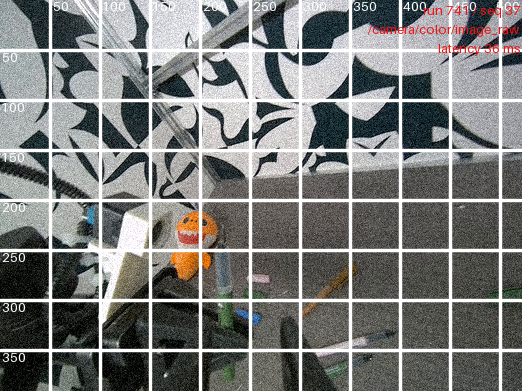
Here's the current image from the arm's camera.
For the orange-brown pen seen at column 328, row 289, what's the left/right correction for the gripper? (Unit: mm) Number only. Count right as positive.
154

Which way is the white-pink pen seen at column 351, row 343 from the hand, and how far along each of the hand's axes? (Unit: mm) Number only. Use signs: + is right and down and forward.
(165, 261, 155)

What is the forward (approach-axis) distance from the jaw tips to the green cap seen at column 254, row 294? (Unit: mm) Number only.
288

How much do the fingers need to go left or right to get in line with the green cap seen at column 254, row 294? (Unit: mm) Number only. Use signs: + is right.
20

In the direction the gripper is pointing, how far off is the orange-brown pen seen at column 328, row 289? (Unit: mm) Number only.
240

